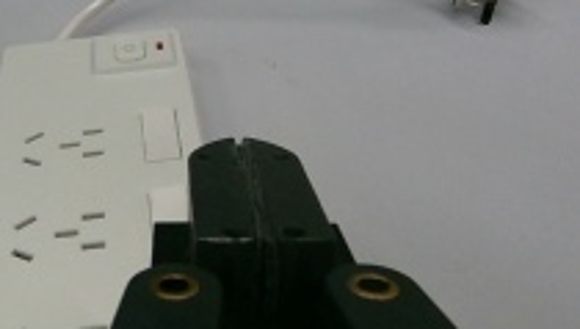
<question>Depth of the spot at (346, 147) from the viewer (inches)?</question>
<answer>10.4 inches</answer>
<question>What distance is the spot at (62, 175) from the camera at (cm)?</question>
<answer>20.9 centimeters</answer>
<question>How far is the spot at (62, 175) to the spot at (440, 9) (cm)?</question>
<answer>23.5 centimeters</answer>
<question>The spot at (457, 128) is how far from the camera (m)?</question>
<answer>0.278 meters</answer>
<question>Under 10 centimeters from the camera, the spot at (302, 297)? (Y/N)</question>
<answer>Y</answer>
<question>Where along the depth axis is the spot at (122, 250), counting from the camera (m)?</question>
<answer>0.188 meters</answer>
